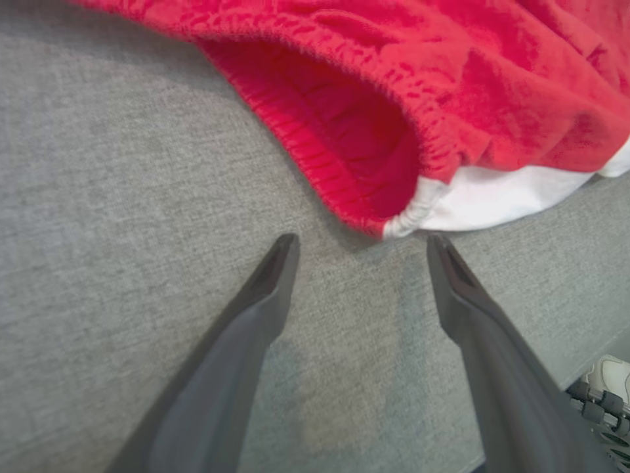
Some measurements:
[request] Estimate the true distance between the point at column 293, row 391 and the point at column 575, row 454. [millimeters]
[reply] 71 mm.
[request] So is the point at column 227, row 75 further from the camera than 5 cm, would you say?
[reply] Yes.
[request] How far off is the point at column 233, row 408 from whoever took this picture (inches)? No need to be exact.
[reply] 3 in.
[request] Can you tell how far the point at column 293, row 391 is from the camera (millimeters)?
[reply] 97 mm.
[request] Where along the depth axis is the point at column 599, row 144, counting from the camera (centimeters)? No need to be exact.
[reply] 11 cm.
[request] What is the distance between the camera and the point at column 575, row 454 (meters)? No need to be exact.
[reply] 0.05 m.
